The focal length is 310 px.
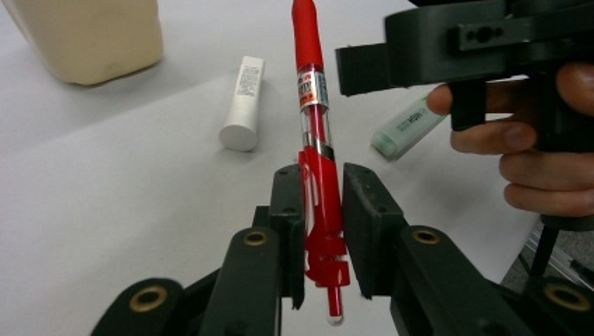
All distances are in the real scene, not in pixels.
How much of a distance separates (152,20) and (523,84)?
24.7 cm

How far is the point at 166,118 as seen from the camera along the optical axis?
23.1 centimetres

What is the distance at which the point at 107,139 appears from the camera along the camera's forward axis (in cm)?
21.0

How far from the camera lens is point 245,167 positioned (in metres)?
0.219

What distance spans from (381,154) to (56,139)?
0.779 feet

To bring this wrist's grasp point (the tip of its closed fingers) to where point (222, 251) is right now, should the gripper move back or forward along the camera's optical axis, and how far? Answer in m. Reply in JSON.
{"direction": "forward", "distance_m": 0.068}

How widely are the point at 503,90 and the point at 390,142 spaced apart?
0.088 m

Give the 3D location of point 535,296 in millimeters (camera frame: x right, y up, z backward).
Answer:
(44, -24, -56)

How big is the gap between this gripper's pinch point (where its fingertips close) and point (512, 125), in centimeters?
10.3

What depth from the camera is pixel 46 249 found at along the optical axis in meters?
0.162

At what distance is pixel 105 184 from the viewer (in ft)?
0.626

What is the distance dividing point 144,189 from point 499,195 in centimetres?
27.5

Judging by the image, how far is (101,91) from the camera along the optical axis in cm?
23.3

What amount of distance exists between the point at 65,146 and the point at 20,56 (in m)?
0.103

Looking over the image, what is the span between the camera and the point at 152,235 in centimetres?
17.8

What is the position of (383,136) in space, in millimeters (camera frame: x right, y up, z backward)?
(70, 26, -247)

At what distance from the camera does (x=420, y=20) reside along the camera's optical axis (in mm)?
98

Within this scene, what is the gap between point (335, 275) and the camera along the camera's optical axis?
8.5 cm

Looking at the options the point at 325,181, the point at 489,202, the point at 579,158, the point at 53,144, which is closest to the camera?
the point at 325,181

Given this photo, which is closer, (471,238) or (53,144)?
(53,144)

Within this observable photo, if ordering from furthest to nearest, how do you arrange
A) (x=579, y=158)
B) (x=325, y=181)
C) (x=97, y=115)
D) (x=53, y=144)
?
(x=97, y=115) > (x=53, y=144) > (x=579, y=158) > (x=325, y=181)

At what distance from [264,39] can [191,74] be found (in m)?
0.094

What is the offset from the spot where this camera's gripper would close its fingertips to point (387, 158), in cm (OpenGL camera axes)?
(6.5, 1.5, -13.9)

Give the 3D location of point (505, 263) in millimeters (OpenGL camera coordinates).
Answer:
(149, -69, -217)

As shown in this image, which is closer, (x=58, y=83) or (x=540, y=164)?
(x=540, y=164)

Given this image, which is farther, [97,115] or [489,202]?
[489,202]

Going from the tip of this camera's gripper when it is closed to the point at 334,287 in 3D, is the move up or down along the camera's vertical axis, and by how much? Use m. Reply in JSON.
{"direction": "down", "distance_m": 0.026}
